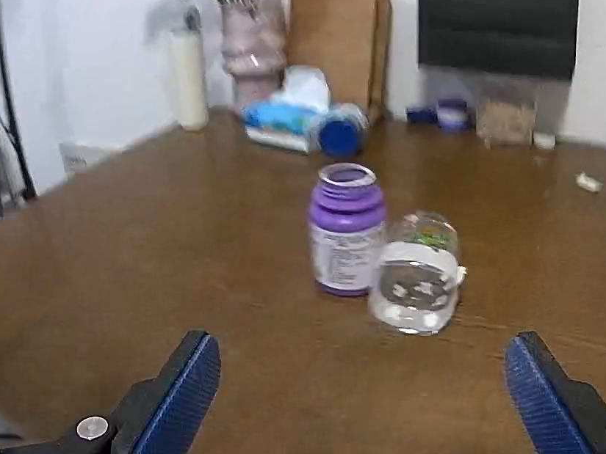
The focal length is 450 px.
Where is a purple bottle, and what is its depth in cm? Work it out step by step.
Pixel: (346, 213)
Endpoints: (347, 163), (347, 295)
Apparent size = 295 - 163 = 132 px
Real size: about 11.0 cm
Distance from the camera = focal length * real size / apparent size = 450 * 11.0 / 132 = 37.5 cm
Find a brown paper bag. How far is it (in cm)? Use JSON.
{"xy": [338, 31], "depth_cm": 76.3}
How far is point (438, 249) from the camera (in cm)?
33.2
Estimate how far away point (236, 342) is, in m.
0.33
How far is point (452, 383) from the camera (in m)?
0.29
